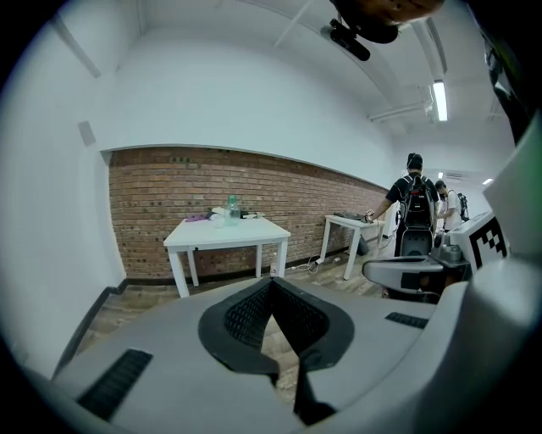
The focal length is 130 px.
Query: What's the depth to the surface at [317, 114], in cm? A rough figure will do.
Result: Estimated at 131 cm.
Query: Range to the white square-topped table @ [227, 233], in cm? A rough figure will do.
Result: 80 cm or so.
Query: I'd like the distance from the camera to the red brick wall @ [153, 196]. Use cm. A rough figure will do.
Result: It's about 94 cm away.
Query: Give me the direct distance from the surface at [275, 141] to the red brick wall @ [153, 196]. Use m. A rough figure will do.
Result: Close to 1.28 m.
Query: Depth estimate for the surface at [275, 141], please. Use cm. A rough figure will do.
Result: The depth is 118 cm.
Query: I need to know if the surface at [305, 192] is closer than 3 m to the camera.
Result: Yes
